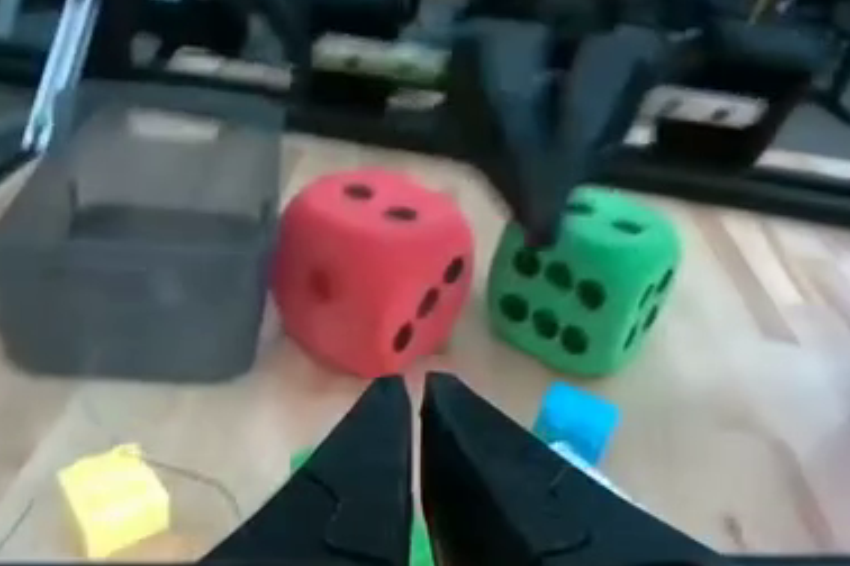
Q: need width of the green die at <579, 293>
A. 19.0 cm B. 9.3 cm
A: B
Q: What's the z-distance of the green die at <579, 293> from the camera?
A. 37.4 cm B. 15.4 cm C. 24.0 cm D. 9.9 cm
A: A
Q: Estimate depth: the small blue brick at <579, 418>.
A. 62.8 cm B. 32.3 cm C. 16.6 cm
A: B
